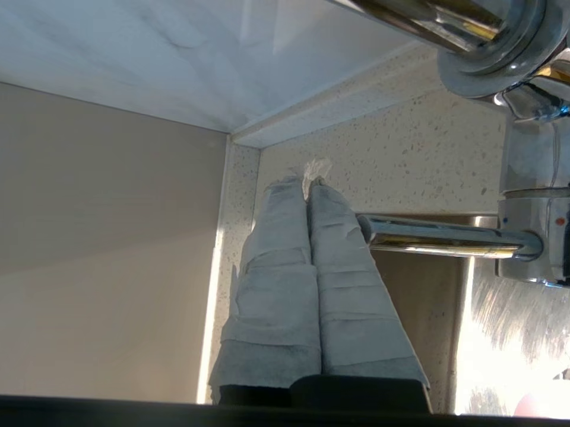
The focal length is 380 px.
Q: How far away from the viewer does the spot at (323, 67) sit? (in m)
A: 0.306
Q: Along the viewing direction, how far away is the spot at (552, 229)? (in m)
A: 0.148
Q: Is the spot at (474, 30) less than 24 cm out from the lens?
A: yes
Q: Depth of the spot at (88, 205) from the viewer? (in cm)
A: 47.1
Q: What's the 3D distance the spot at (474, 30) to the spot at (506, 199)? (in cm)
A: 7.5
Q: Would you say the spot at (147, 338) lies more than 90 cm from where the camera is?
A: no
